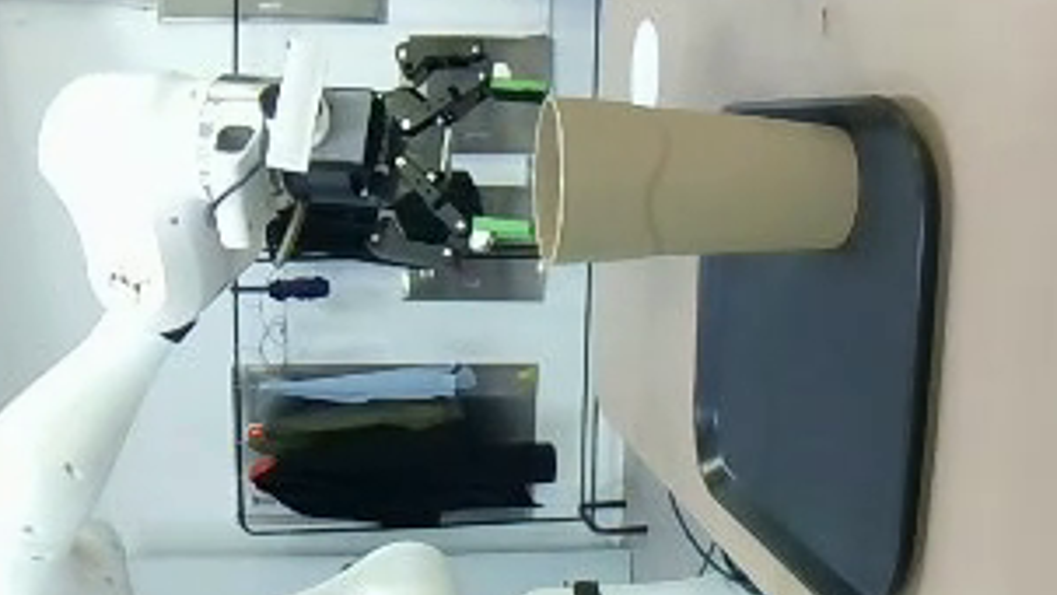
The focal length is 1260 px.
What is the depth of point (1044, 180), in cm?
46.1
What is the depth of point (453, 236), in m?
0.791
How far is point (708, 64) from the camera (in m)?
0.892
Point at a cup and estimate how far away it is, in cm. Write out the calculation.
Pixel: (628, 183)
Edges: (694, 113), (694, 253)
Span in pixels = 253 − 113 = 140 px
Actual span ≈ 7.0 cm
Depth = focal length × actual span ÷ span in pixels = 1260 × 7.0 ÷ 140 = 63.0 cm
